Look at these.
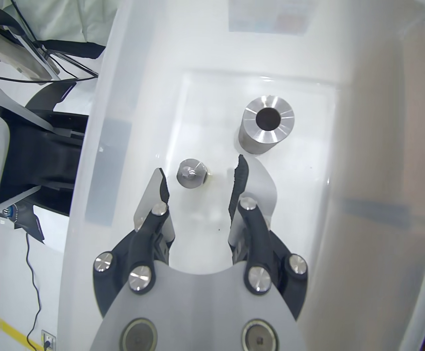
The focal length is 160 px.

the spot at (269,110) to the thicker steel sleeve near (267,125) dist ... 0.011 m
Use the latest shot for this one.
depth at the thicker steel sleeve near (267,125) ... 0.120 m
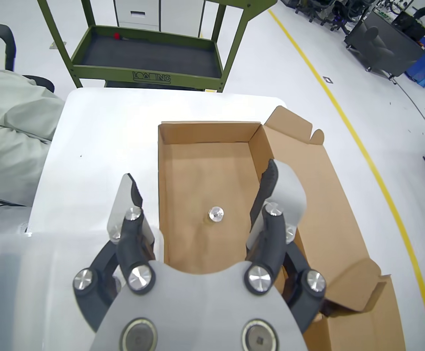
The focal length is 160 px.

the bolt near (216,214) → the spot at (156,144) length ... 0.203 m
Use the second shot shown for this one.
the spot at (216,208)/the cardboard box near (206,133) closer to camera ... the spot at (216,208)
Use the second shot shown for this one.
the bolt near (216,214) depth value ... 0.260 m
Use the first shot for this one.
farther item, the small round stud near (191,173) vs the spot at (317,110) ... the spot at (317,110)
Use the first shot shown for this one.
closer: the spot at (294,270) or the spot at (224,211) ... the spot at (294,270)
